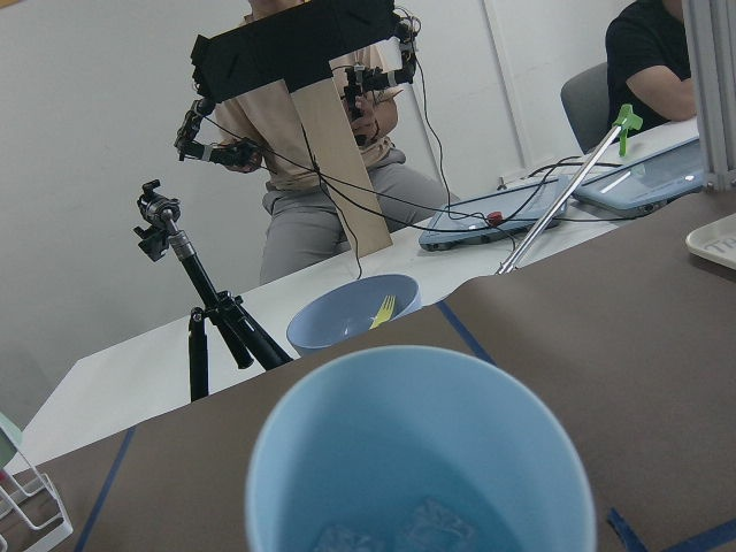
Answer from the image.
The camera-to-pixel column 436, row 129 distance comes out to 248.8 cm.
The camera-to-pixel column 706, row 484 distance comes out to 31.3 cm.
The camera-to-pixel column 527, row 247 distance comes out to 89.9 cm.
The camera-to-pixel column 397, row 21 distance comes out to 111.5 cm.
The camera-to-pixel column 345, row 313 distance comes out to 82.1 cm.
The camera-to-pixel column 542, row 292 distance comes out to 58.4 cm.
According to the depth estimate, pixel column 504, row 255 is 96.3 cm from the camera.
